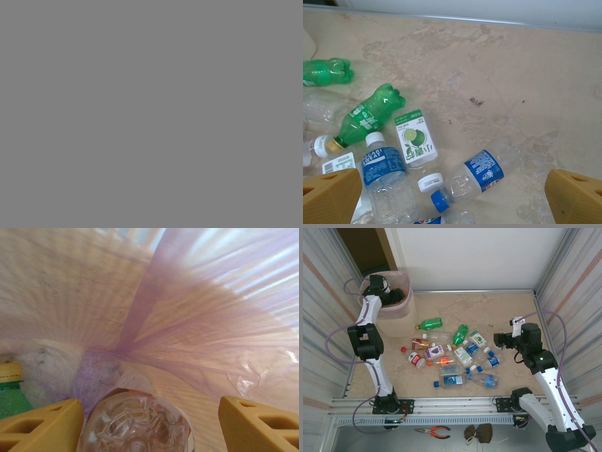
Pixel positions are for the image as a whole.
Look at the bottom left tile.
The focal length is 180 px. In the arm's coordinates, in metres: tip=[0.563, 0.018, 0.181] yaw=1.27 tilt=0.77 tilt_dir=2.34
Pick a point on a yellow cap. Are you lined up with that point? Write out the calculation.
Yellow cap: at (10, 372)
Going straight down, the gripper lands at: (99, 388)
Offset right in the image: about -0.086 m
Offset up in the image: about 0.017 m
Image right, in the arm's axes = (cos(yaw), sin(yaw)) = (cos(1.27), sin(1.27)) = (0.296, 0.955)
Image up, in the arm's axes = (-sin(yaw), cos(yaw)) = (-0.955, 0.296)
Move = offset right * image right + offset up * image up = -0.086 * (0.296, 0.955) + 0.017 * (-0.955, 0.296) = (-0.042, -0.077) m
New position = tip + move = (0.563, 0.018) + (-0.042, -0.077) = (0.521, -0.059) m
Distance to move = sqrt((-0.042)^2 + (-0.077)^2) = 0.088 m
Lined up (within 0.02 m)? 0.088 >= 0.02, so no
